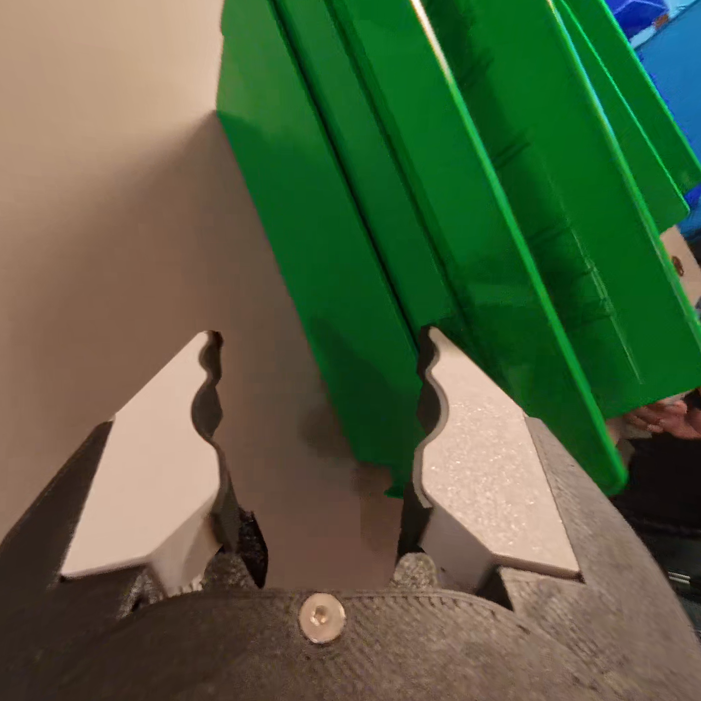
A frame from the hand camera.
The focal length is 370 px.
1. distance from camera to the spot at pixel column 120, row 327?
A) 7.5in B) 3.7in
A)
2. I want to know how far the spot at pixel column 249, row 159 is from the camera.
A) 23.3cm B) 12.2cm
A)
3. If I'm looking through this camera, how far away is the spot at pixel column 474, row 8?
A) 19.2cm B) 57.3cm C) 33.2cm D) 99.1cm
A)
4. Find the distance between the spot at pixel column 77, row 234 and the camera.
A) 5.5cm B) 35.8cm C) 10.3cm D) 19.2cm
D)
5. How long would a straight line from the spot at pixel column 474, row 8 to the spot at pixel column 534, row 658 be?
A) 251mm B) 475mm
A)
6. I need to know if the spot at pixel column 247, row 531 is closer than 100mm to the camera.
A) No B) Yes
A)
